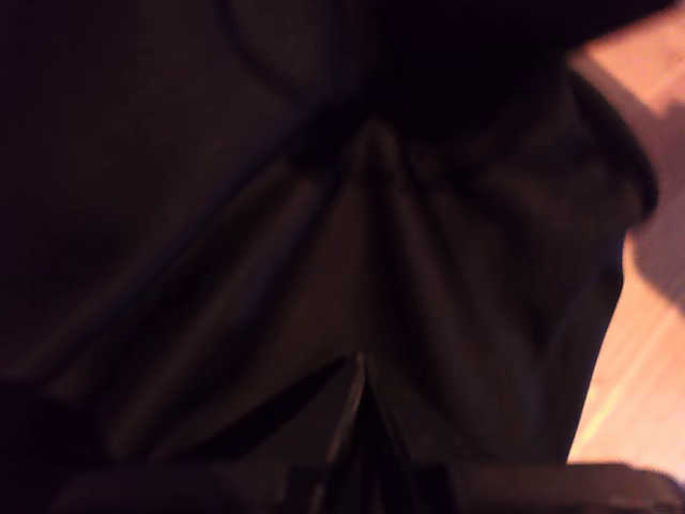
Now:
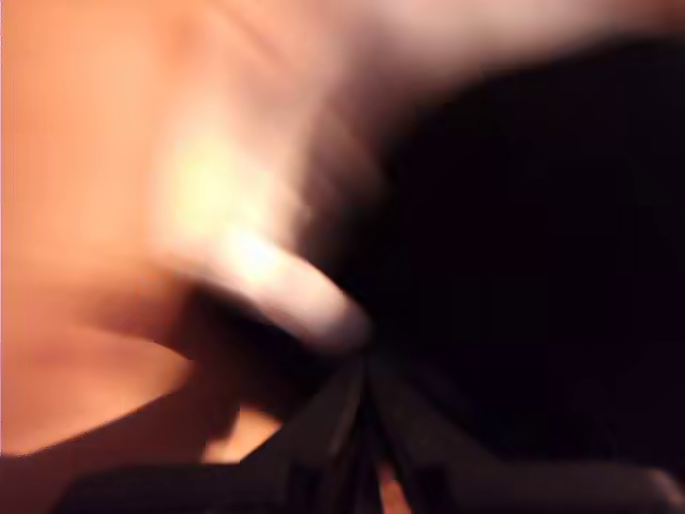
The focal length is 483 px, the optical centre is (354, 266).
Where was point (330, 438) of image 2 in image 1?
on the gripper
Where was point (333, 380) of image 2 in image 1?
on the gripper
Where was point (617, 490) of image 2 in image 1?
on the gripper
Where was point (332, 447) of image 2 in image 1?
on the gripper
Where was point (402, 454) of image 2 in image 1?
on the gripper
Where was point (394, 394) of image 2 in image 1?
on the gripper
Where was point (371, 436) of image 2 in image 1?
on the gripper
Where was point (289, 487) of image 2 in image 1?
on the gripper
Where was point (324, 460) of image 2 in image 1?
on the gripper
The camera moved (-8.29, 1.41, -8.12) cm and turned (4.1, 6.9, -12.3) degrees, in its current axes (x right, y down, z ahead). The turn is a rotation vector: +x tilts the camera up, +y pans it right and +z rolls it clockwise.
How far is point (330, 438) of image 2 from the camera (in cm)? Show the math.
Same point in image 1: it moves with the camera, so can't triangulate
Depth by eye ~ 8.6 cm
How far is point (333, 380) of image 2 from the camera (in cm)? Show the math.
Same point in image 1: it moves with the camera, so can't triangulate
Depth by eye ~ 11.2 cm
